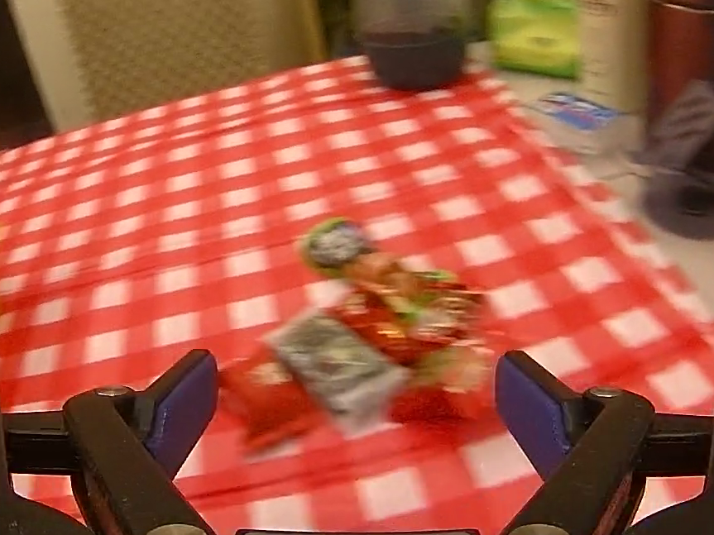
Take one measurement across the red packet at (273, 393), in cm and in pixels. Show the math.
Real size ≈ 3.9 cm
Opposite edges: (236, 415), (297, 381)
Apparent size = √((297 - 236)² + (415 - 381)²) = 70 px
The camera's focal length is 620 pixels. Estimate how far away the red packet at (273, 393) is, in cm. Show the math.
Distance = focal length · real size / apparent size = 620 · 3.9 / 70 = 34.5 cm
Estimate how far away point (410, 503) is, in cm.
27.5
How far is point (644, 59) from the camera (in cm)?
49.1
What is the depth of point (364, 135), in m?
0.615
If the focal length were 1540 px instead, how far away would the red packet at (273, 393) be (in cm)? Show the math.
Distance = focal length · real size / apparent size = 1540 · 3.9 / 70 = 85.8 cm
